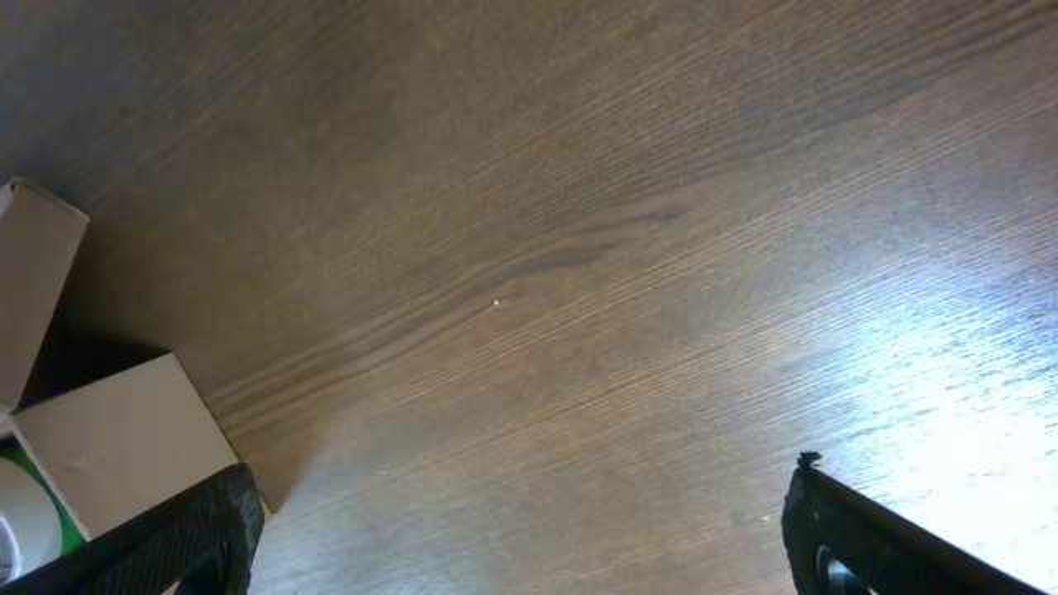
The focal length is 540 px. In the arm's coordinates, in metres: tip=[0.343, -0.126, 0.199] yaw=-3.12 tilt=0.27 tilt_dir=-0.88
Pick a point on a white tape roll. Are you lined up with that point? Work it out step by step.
White tape roll: at (30, 526)
Going straight down, the gripper lands at: (590, 278)
Gap right in the picture ≈ -0.335 m
Gap up in the picture ≈ -0.157 m
Picture right, in the arm's axes = (cos(yaw), sin(yaw)) = (cos(-3.12), sin(-3.12)) = (-1.000, -0.022)
Picture up, in the arm's axes = (-sin(yaw), cos(yaw)) = (0.022, -1.000)
Move = gap right * picture right + gap up * picture up = -0.335 * (-1.000, -0.022) + (-0.157) * (0.022, -1.000) = (0.332, 0.164) m
New position = tip + move = (0.343, -0.126) + (0.332, 0.164) = (0.675, 0.038) m
Length of the move = sqrt(0.332^2 + 0.164^2) = 0.370 m
Lined up (within 0.02 m)? 0.370 >= 0.02, so no
